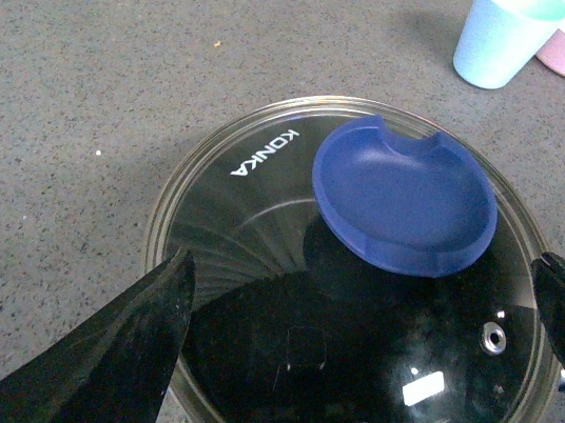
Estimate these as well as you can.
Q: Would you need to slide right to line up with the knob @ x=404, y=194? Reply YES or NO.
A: YES
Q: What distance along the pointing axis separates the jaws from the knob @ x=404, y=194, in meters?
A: Still 0.039 m.
